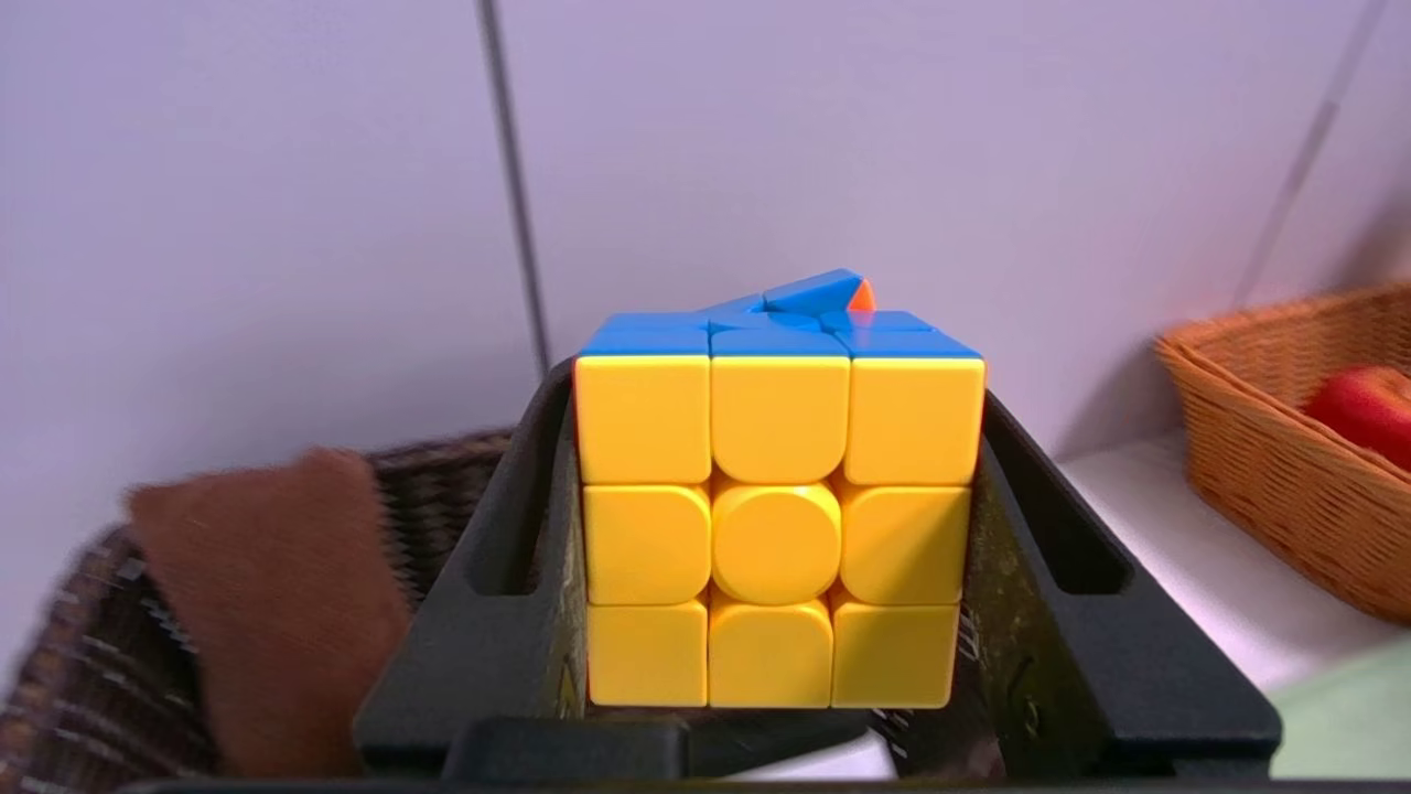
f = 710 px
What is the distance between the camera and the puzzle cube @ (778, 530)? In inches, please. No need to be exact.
4 inches

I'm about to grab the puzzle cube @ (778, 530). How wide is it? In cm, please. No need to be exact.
2 centimetres

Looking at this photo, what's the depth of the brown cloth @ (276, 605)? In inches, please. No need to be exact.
8 inches

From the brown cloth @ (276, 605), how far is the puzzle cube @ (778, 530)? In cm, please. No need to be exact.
18 centimetres

